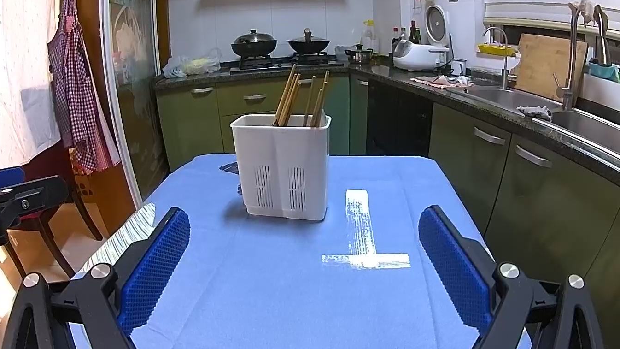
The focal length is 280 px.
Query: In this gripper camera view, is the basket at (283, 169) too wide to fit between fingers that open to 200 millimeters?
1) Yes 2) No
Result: 2
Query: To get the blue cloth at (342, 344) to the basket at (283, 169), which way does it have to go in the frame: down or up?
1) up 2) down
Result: 1
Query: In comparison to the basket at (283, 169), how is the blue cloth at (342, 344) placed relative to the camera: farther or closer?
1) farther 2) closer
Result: 2
